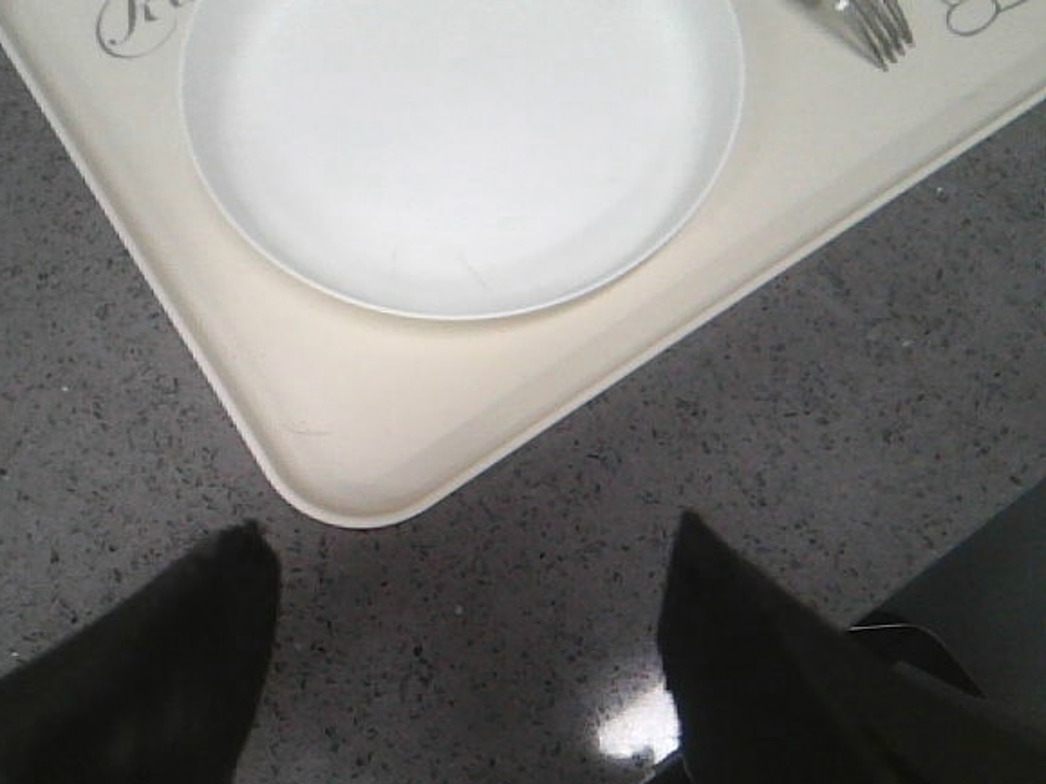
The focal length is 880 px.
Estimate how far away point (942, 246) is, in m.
0.29
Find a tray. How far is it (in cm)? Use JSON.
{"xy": [369, 414], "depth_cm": 27.8}
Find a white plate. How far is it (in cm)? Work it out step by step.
Location: (434, 158)
Edges: (196, 158), (723, 158)
Apparent size = 723 - 196 = 527 px
Actual size ≈ 17.3 cm
Distance from the camera = focal length * actual size / apparent size = 880 * 17.3 / 527 = 28.9 cm
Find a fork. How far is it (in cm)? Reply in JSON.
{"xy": [891, 28], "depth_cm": 31.5}
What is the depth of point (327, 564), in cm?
26.3
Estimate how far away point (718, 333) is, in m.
0.28
